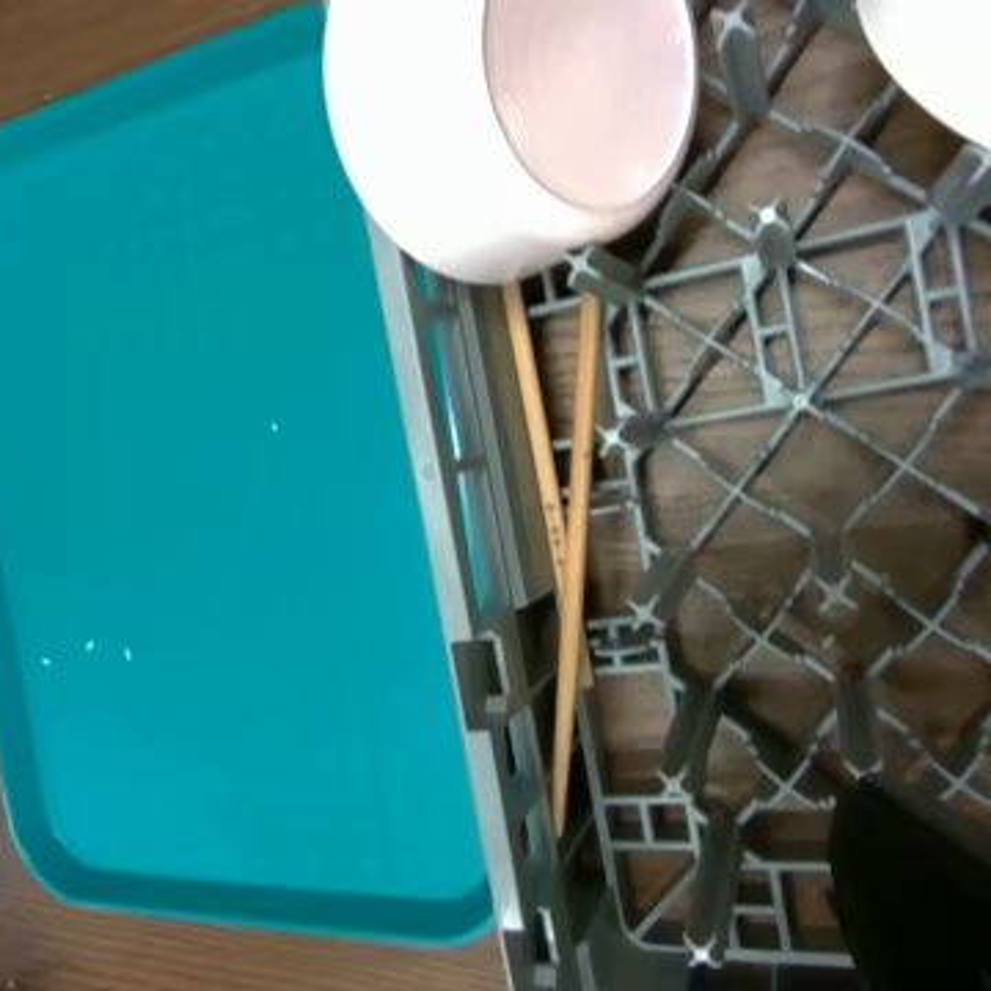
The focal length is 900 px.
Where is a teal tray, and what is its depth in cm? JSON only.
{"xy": [207, 620], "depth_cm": 44.2}
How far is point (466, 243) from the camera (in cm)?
26.3
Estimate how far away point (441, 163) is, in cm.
24.3
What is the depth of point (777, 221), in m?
0.269
